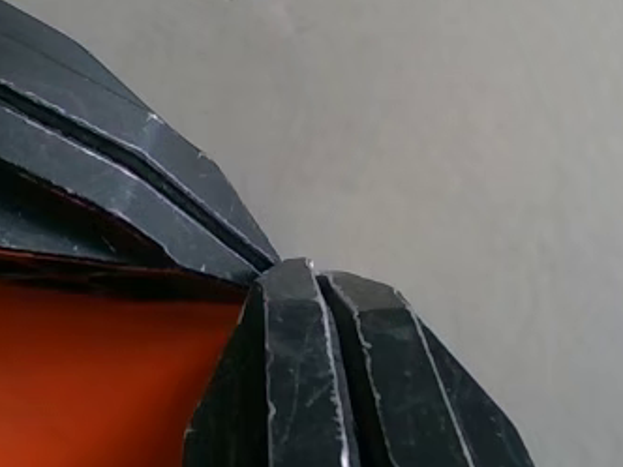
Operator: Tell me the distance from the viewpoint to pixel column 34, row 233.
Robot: approx. 8.3cm
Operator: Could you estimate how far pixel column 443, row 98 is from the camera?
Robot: approx. 12.4cm
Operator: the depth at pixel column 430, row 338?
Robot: approx. 7.7cm
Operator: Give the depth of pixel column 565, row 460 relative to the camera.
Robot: approx. 9.4cm
